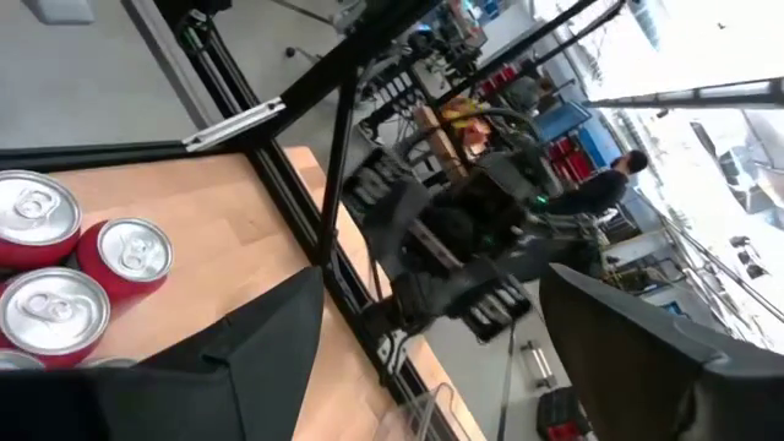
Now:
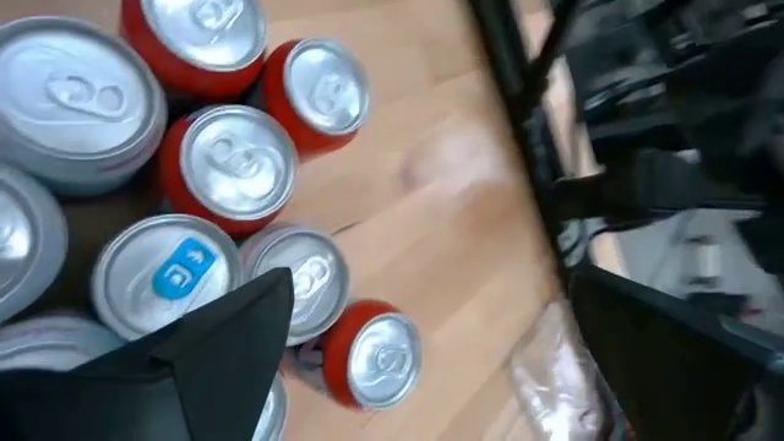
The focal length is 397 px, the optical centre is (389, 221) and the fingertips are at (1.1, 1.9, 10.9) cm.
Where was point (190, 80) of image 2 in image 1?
[8, 253]
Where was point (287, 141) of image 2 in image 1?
[99, 290]
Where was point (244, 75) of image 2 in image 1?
[60, 247]
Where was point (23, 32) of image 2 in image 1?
out of view
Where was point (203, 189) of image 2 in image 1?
[19, 334]
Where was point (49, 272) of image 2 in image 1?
out of view
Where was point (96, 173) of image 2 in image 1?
out of view
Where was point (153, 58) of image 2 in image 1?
out of view
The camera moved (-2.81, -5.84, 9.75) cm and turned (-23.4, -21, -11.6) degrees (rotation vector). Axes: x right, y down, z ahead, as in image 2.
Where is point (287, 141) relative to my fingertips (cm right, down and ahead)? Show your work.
Match in image 1: (99, 290)
Lens distortion: small
Corrected for the turn = (99, 290) rotated by (23.4, 21, 11.6) degrees = (285, 88)
Parallax in y = 88 − 141 = -53 px
Pixels from centre = 88 − 221 = -133 px
Depth = (focal length × move down − pixels from centre × move ahead) / parallax = (397 × (-5.84) − (-133) × 9.75) / (-53) = (-2318.48 − (-1296.75)) / (-53) = -1021.73 / (-53) = 19.3 cm
Right of the camera = (x − centre x) × depth / focal length = (287 − 389) × 19.3 / 397 = -5.0 cm
Down from the camera = (y − centre y) × depth / focal length = (141 − 221) × 19.3 / 397 = -3.9 cm
Offset = (right, down, depth) − fingertips = (-5.0, -3.9, 19.3) − (1.1, 1.9, 10.9) = (-6.1, -5.8, 8.4) cm
Between the fingers? no
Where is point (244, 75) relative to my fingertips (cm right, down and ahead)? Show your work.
Match in image 1: (60, 247)
Lens distortion: small
Corrected for the turn = (60, 247) rotated by (23.4, 21, 11.6) degrees = (256, 43)
Parallax in y = 43 − 75 = -32 px
Pixels from centre = 43 − 221 = -178 px
Depth = (focal length × move down − pixels from centre × move ahead) / parallax = (397 × (-5.84) − (-178) × 9.75) / (-32) = (-2318.48 − (-1735.5)) / (-32) = -582.98 / (-32) = 18.2 cm
Right of the camera = (x − centre x) × depth / focal length = (244 − 389) × 18.2 / 397 = -6.6 cm
Down from the camera = (y − centre y) × depth / focal length = (75 − 221) × 18.2 / 397 = -6.7 cm
Offset = (right, down, depth) − fingertips = (-6.6, -6.7, 18.2) − (1.1, 1.9, 10.9) = (-7.7, -8.6, 7.3) cm
Between the fingers? no
